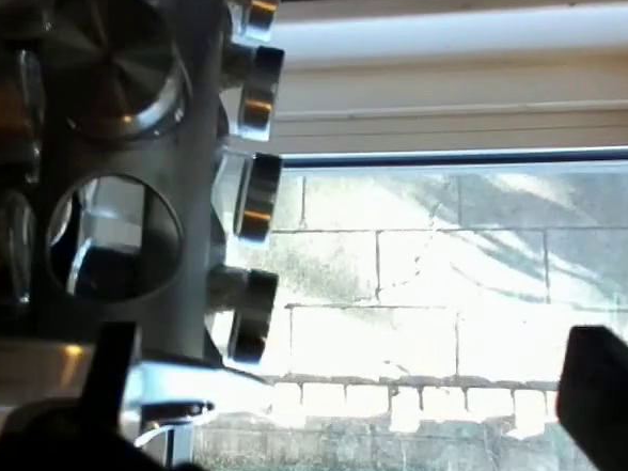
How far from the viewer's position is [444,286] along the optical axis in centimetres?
56.9

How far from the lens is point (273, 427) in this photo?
1.874ft

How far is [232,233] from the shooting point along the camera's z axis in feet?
1.152

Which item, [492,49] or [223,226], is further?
[492,49]

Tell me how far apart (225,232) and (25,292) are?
4.65 inches

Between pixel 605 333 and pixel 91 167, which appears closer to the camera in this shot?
pixel 605 333

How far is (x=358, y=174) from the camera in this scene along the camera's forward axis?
0.577 metres

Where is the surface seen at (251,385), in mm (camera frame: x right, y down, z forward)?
(-25, 58, 304)

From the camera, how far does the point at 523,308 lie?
22.11 inches

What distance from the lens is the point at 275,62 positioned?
37.2cm

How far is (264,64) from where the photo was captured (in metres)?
0.370

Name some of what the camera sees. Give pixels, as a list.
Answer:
- window (470,283)

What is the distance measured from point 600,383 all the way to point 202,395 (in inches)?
6.43

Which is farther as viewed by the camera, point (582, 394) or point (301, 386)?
point (301, 386)

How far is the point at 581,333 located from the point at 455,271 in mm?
410

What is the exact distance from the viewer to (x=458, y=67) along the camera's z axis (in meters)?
0.541

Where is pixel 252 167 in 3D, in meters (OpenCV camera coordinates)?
(-0.028, -0.031, 0.353)

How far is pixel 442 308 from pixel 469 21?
192mm
